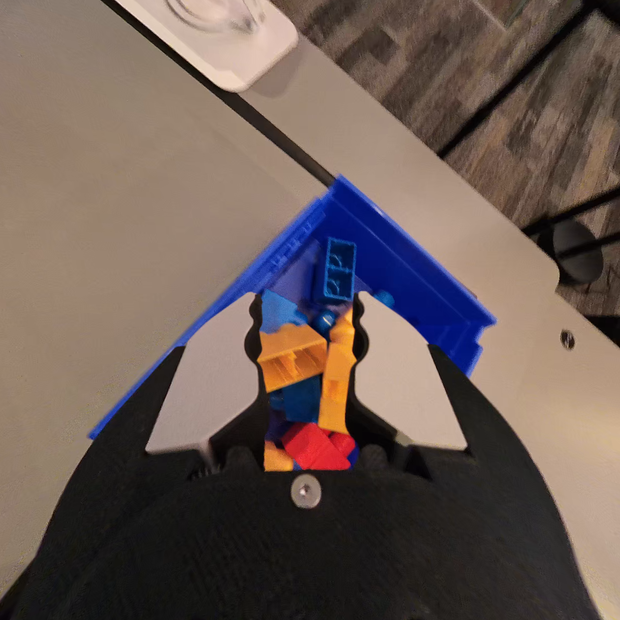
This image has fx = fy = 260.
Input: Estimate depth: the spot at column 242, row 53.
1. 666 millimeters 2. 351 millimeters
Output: 2.
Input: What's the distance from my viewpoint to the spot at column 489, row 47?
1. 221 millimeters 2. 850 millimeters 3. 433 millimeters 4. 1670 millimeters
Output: 4.
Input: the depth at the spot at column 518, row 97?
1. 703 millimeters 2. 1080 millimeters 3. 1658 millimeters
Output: 3.
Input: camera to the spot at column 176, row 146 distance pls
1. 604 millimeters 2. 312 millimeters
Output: 2.
